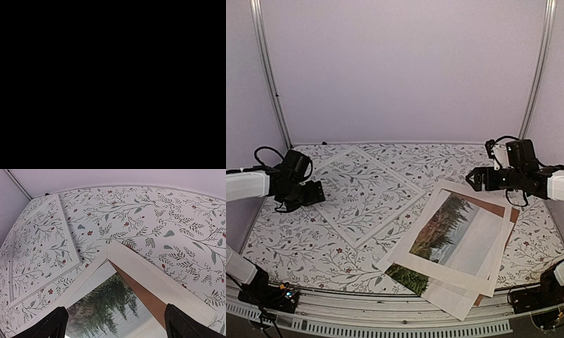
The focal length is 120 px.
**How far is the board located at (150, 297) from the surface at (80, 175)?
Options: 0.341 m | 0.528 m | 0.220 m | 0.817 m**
0.528 m

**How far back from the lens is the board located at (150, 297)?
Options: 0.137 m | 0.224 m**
0.224 m

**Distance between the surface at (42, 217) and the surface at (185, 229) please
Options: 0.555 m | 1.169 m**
0.555 m

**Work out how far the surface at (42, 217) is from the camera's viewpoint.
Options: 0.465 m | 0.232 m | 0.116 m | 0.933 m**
0.465 m

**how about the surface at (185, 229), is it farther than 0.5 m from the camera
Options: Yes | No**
No

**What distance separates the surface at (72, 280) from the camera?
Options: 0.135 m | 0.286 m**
0.286 m

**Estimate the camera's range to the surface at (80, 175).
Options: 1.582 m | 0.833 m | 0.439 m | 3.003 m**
0.439 m

